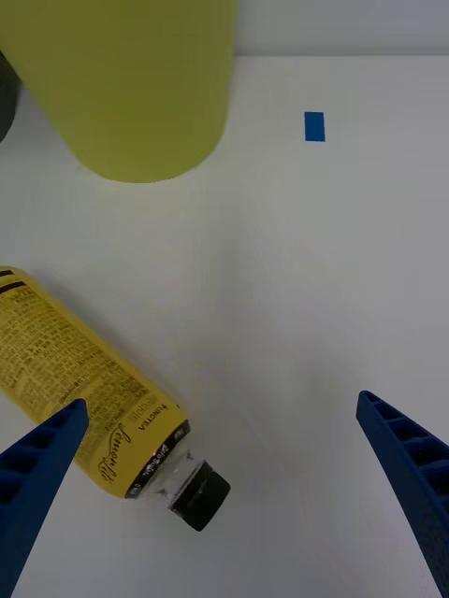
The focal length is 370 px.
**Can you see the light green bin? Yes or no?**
yes

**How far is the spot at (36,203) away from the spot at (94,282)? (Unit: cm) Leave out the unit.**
10.0

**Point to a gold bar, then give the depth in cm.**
not in the image

